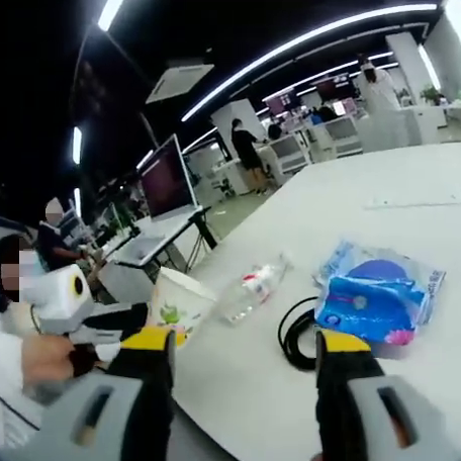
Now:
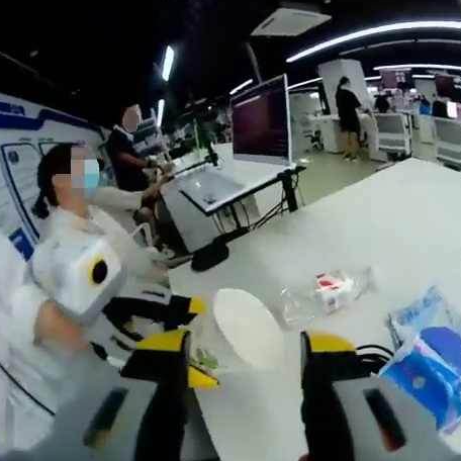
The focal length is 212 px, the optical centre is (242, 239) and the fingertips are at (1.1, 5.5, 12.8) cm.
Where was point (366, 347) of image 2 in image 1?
[299, 304]
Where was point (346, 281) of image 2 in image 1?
[263, 268]
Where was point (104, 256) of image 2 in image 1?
[79, 274]
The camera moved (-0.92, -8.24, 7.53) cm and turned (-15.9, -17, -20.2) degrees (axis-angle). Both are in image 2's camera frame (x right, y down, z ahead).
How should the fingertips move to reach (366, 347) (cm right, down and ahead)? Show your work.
In image 1: (299, 304)
Lens distortion: too large to triangulate
Depth ≈ 20.8 cm
Right of the camera ≈ 15.5 cm
Down from the camera ≈ 13.5 cm
Offset = (right, down, depth) - fingertips = (15.5, 13.5, 20.8) - (1.1, 5.5, 12.8) = (14.4, 8.0, 8.0) cm
Between the fingers? no
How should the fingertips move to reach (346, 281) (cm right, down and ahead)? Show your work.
In image 1: (263, 268)
Lens distortion: too large to triangulate
Depth ≈ 28.1 cm
Right of the camera ≈ 15.1 cm
Down from the camera ≈ 6.2 cm
Offset = (right, down, depth) - fingertips = (15.1, 6.2, 28.1) - (1.1, 5.5, 12.8) = (14.0, 0.7, 15.3) cm
Between the fingers? no
